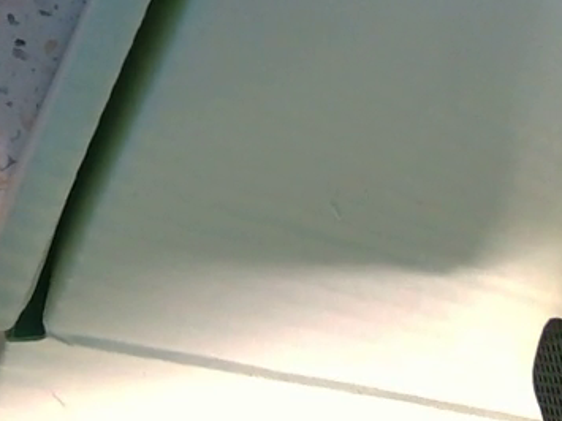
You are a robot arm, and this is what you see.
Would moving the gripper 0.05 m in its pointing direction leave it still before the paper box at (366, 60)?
No.

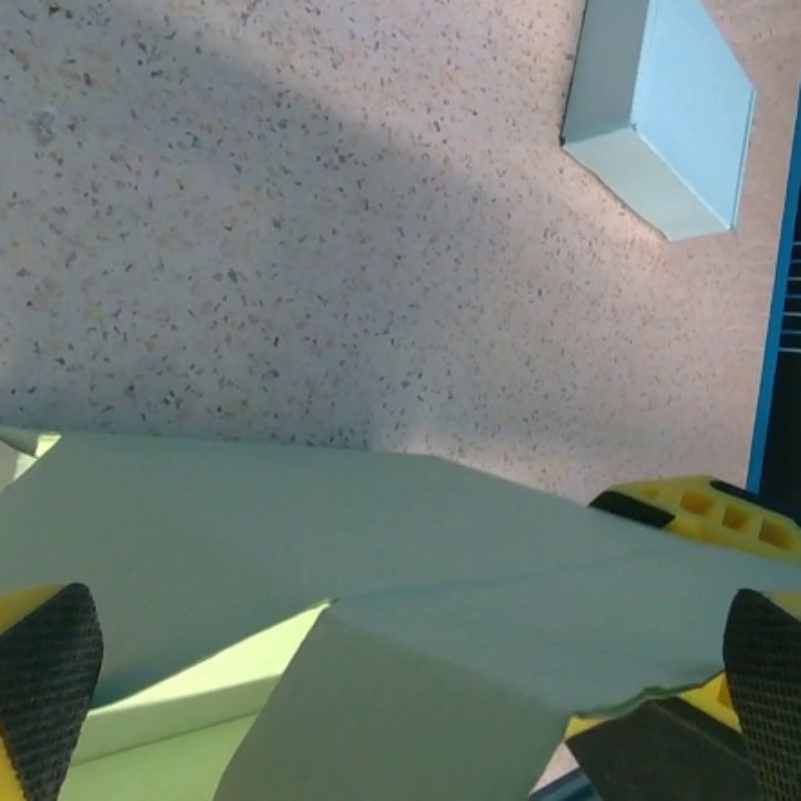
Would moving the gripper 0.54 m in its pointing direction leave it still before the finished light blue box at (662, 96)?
No.

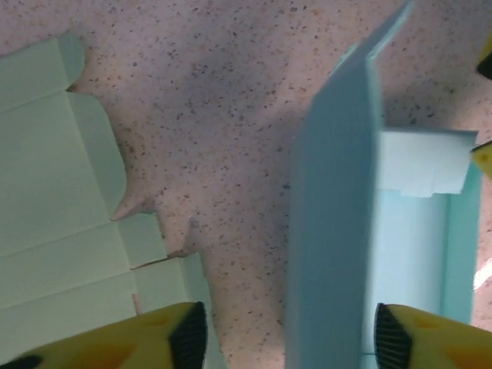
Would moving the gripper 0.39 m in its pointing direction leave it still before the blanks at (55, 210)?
No.

